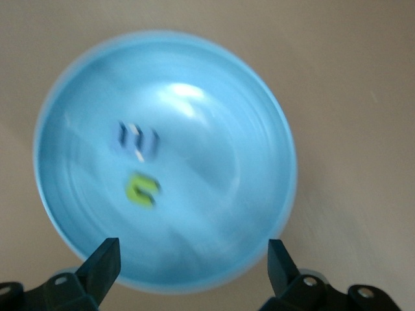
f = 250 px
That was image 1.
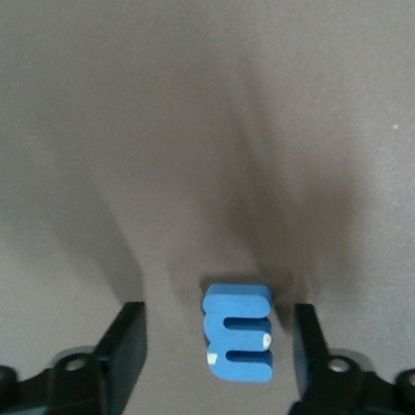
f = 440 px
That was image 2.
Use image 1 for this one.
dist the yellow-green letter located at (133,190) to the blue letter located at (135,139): 0.043 metres
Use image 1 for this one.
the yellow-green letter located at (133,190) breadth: 0.023 metres
